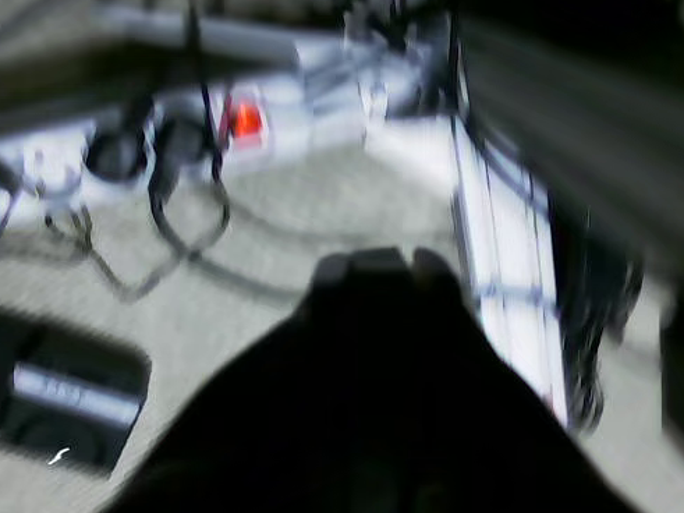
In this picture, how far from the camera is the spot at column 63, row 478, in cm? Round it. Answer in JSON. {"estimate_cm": 65}
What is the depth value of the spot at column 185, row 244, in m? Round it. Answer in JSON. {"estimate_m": 0.59}
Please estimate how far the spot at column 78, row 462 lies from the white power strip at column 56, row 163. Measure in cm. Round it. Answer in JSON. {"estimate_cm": 27}
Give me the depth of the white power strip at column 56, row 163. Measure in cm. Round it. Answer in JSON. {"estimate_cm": 47}
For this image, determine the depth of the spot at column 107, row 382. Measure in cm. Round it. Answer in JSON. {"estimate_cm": 60}
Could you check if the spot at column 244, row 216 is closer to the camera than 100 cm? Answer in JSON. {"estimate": true}
